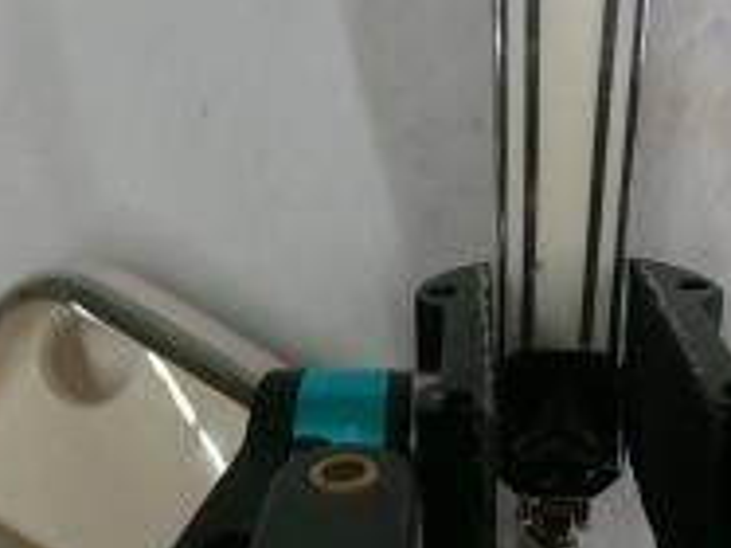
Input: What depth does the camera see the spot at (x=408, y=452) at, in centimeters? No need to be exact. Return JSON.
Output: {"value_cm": 8}
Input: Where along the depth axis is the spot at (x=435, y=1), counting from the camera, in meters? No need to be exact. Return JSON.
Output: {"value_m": 0.12}
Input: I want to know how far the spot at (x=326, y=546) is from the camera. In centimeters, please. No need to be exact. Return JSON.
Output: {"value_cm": 6}
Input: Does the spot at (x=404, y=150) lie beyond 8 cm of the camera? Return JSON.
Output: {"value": true}
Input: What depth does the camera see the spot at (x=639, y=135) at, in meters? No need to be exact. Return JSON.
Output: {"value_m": 0.11}
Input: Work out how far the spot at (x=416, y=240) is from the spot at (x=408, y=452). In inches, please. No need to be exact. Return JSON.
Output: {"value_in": 2}
